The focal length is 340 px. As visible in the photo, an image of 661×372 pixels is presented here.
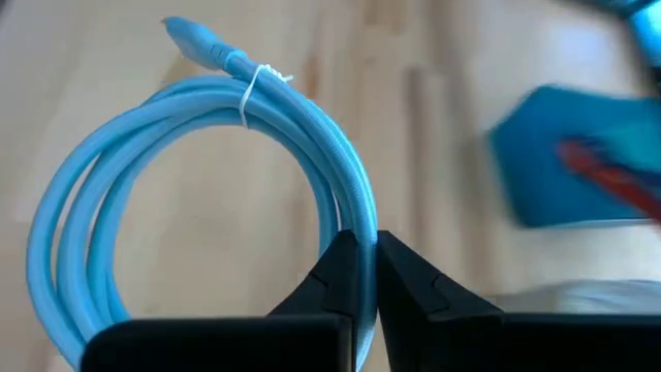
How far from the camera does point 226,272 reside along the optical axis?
216mm

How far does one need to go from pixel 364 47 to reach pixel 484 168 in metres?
0.167

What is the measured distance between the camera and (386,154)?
11.45 inches

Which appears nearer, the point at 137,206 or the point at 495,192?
the point at 137,206

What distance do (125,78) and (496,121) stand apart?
0.341 m

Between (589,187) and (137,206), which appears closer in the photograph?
(137,206)

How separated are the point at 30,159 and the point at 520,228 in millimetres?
379

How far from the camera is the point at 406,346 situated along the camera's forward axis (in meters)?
0.068

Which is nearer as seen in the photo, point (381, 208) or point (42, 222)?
point (42, 222)

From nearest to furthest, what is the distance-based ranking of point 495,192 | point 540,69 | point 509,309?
point 509,309 < point 495,192 < point 540,69

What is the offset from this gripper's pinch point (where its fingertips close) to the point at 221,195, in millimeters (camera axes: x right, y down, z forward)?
(-91, -12, 123)

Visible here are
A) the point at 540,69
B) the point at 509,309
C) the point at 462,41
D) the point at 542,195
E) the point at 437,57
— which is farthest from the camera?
the point at 540,69

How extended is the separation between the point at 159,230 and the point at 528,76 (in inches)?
16.62

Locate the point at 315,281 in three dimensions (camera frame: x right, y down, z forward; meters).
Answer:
(-0.005, 0.020, 0.071)

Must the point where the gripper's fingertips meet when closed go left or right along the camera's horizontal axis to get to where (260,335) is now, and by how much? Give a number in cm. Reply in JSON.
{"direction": "left", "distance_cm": 1.9}

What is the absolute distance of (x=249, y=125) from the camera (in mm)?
105

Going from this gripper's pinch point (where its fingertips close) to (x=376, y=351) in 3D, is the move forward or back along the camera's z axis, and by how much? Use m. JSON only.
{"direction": "forward", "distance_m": 0.121}

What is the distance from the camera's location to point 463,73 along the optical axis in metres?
0.362

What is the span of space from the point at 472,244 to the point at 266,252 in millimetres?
175

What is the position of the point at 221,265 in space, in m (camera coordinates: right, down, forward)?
(-0.075, 0.051, 0.217)

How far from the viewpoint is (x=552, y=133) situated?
28.6 cm

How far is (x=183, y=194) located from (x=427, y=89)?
24.5cm

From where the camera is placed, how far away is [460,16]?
15.55 inches

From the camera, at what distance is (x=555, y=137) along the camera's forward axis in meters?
0.286

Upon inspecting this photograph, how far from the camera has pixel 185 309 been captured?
0.661 ft

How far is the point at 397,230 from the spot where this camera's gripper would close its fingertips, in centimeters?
16.4

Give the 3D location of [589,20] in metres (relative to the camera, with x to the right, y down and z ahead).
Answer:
(0.378, -0.250, 0.497)
